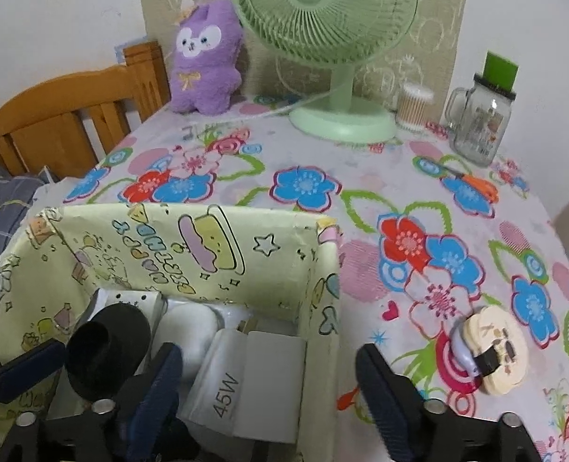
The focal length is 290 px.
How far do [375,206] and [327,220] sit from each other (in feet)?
0.58

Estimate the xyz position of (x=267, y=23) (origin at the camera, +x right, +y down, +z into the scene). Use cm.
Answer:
(-1.5, -25.1, 28.2)

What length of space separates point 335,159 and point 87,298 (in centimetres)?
31.4

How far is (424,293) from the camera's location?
0.22 meters

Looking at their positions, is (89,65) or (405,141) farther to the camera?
(89,65)

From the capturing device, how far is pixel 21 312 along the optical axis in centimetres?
12.3

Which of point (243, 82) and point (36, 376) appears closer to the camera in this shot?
point (36, 376)

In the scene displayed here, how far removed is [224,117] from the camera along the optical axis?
17.99 inches

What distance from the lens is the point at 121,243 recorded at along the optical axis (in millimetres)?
158

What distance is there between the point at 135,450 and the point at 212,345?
91 mm

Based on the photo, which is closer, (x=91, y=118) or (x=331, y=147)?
(x=331, y=147)

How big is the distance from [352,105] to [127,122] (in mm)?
531

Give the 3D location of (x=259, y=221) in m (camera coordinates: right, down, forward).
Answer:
(-0.012, -0.005, 0.142)

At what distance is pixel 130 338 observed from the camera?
14.9cm

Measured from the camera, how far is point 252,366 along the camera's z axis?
107mm

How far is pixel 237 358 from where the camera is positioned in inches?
5.44

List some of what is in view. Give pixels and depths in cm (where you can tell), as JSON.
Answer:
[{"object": "glass mug jar", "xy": [481, 125]}, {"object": "yellow cartoon-print box", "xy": [186, 209], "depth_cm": 14.4}, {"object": "purple plush", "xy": [204, 59], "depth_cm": 40.6}, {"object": "swab tub", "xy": [413, 106], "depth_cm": 41.8}, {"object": "green fan", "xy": [326, 3]}]

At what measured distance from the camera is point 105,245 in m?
0.16
